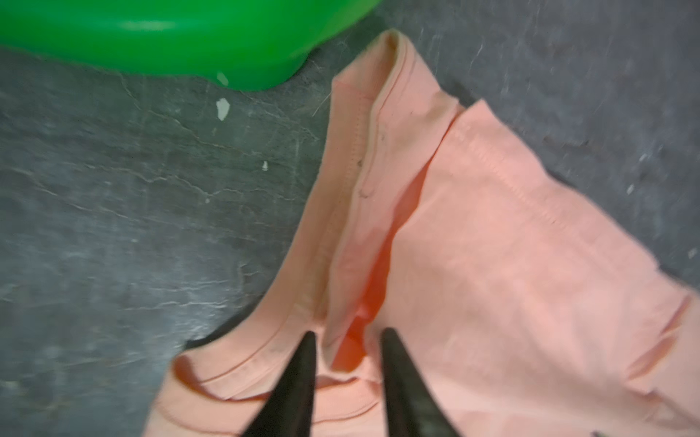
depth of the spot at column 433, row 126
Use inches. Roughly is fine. 5 in
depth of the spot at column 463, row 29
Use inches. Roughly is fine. 6 in
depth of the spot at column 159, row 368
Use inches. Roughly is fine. 5 in
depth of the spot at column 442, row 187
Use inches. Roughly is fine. 5 in
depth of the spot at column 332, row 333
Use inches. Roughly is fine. 4 in
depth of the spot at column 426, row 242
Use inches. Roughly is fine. 5 in
